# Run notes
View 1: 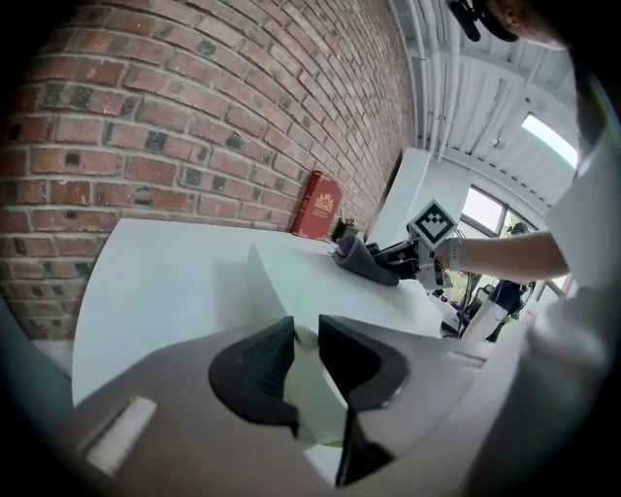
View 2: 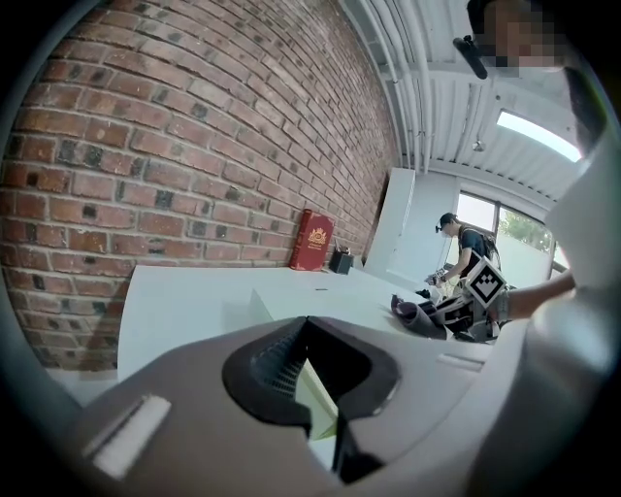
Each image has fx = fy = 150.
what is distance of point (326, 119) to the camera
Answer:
Approximately 56.4 centimetres.
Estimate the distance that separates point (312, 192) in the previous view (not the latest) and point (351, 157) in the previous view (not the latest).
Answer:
~37.8 centimetres
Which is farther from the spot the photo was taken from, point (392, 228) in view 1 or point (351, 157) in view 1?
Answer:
I'd go with point (392, 228) in view 1.
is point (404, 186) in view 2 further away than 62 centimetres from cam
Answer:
Yep
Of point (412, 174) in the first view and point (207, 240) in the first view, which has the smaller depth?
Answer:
Pretty sure it's point (207, 240) in the first view.
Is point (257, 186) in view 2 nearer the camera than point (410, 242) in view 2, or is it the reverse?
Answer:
The closer one is point (257, 186) in view 2.
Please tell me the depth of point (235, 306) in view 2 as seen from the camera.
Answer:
It's roughly 28.2 centimetres from the lens.
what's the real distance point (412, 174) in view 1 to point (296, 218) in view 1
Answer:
Around 148.5 centimetres, point to point.
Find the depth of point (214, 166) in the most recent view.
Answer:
The camera is 32.3 centimetres from point (214, 166) in the most recent view.
